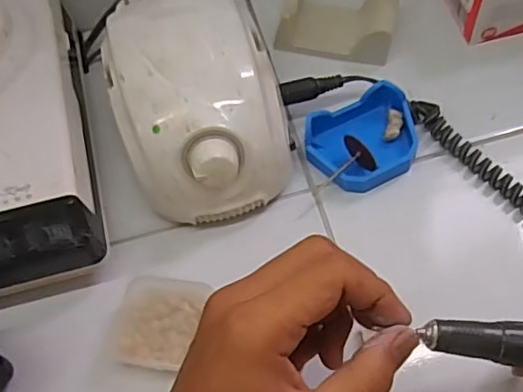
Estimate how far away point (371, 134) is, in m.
0.395
